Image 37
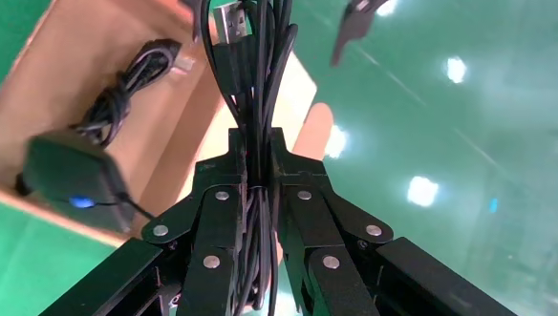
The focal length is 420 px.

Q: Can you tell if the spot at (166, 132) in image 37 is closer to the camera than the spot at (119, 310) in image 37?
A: No.
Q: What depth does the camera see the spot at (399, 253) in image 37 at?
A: Its depth is about 0.098 m.
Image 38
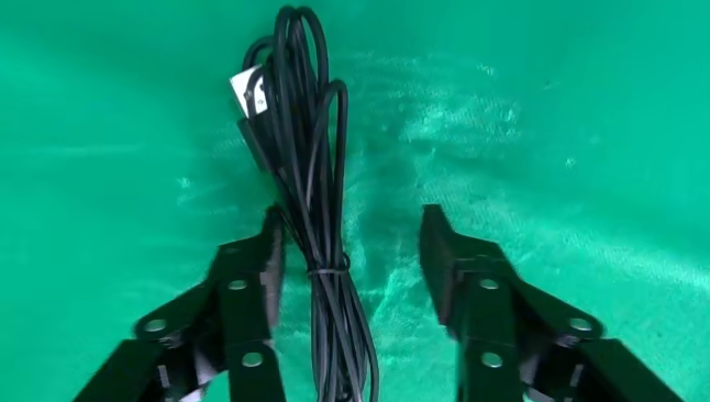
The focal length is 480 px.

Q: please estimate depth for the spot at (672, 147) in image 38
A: That's 0.183 m.
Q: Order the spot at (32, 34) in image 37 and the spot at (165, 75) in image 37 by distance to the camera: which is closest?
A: The spot at (32, 34) in image 37 is closer.
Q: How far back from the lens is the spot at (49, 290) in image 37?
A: That's 0.384 m.
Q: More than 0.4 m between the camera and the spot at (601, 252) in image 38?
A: No.
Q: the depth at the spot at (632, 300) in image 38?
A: Approximately 0.197 m.
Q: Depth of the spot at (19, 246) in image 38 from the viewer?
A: Its depth is about 0.162 m.
